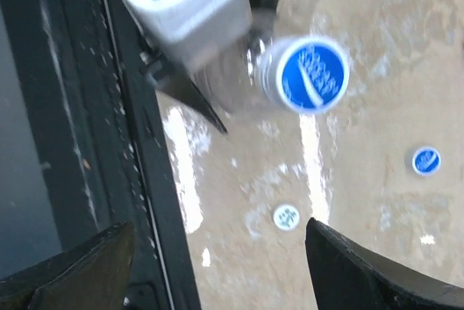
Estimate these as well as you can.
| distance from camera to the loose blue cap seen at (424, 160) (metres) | 0.355 |
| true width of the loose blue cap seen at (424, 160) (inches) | 1.1 |
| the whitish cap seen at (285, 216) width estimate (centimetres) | 3.0 |
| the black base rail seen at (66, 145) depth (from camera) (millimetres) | 389 |
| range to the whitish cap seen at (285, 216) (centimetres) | 38.3 |
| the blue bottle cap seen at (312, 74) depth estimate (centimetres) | 13.3 |
